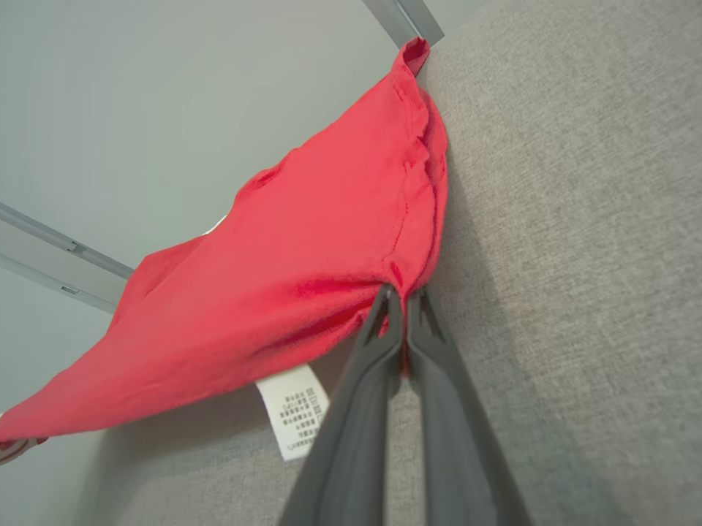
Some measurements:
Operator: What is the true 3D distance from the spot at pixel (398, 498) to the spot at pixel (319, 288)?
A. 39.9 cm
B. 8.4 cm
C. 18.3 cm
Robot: B
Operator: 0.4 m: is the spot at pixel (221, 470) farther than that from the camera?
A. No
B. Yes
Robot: A
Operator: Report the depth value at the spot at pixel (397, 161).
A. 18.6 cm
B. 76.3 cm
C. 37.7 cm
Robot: A
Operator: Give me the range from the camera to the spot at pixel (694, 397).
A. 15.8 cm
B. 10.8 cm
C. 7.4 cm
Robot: C
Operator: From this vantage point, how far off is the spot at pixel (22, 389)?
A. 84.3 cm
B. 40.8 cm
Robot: A
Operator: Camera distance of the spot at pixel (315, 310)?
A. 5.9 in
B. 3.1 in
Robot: A
